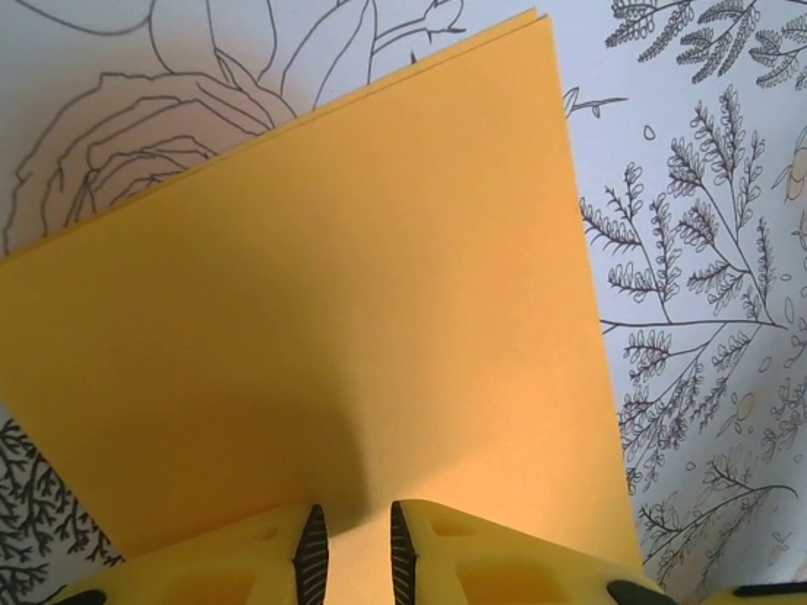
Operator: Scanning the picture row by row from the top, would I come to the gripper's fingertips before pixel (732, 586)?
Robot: yes
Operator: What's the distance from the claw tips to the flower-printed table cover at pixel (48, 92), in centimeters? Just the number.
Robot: 7.5
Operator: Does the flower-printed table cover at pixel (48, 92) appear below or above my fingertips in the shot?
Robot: above
